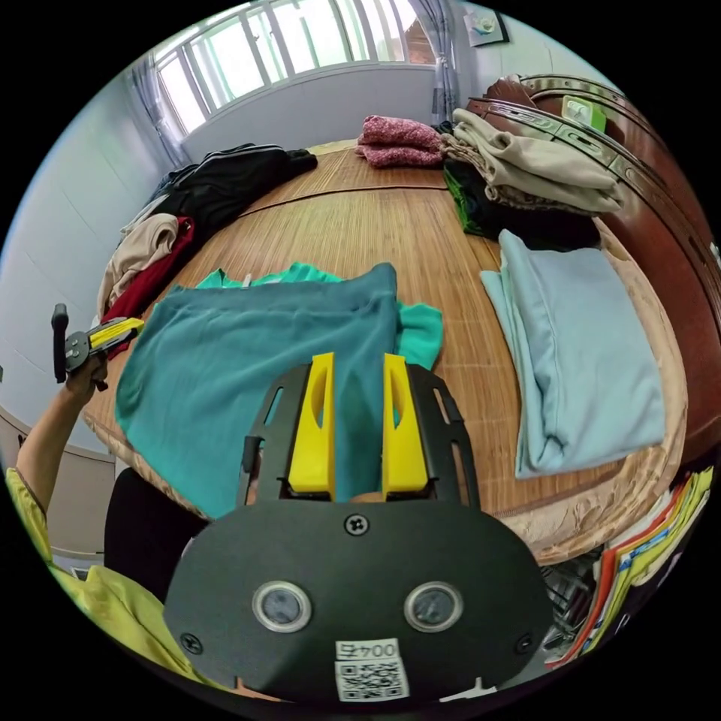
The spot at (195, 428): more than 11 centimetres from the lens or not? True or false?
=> True.
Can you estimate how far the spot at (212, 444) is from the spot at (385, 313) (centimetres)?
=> 30.5
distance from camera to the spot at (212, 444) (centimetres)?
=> 24.3
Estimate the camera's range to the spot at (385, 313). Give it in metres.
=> 0.263
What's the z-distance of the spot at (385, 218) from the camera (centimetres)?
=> 44.4
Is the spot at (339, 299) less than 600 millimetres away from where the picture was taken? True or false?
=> True.
